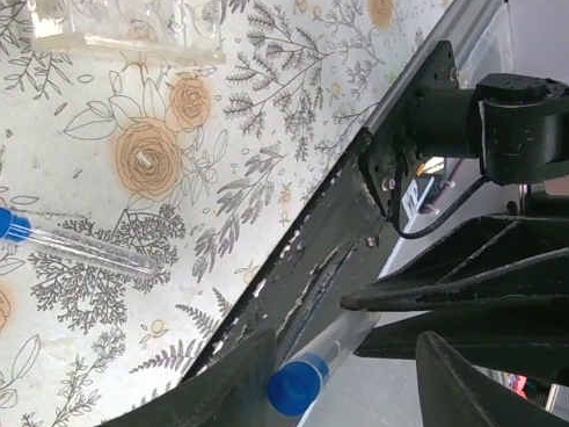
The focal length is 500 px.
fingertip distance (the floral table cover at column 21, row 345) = 161 mm
